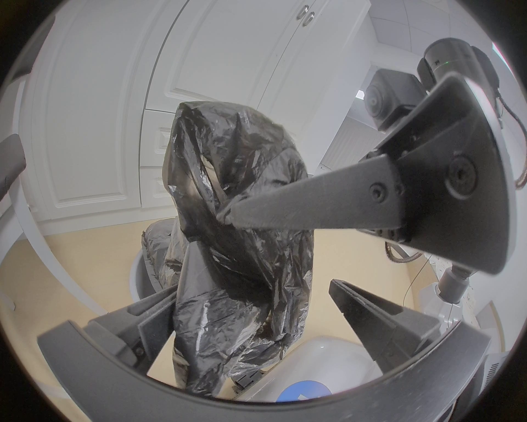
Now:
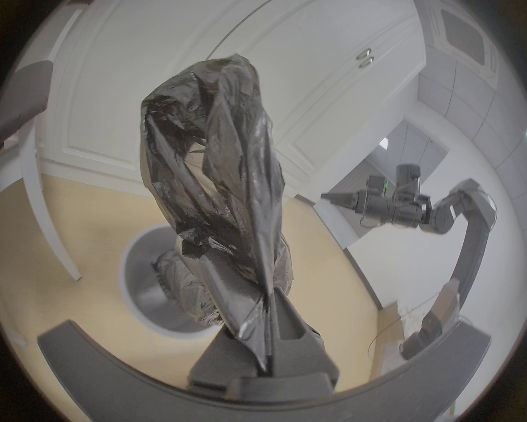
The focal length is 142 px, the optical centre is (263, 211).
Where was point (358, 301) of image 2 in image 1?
[382, 257]
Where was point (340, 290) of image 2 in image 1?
[362, 250]
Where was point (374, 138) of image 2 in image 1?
[349, 93]
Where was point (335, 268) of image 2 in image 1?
[350, 231]
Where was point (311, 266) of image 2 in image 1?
[326, 235]
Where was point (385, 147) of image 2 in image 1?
[363, 99]
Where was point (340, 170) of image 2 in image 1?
[325, 135]
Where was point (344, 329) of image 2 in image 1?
[376, 287]
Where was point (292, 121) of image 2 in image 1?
[256, 99]
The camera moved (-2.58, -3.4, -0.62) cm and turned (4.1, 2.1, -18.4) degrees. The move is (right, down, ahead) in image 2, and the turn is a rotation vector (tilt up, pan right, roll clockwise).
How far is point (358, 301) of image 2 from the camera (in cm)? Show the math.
Match in image 1: (382, 257)
Lens distortion: too large to triangulate
Depth by eye ~ 118.5 cm
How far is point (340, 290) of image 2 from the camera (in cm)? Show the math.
Match in image 1: (362, 250)
Lens distortion: too large to triangulate
Depth by eye ~ 110.8 cm
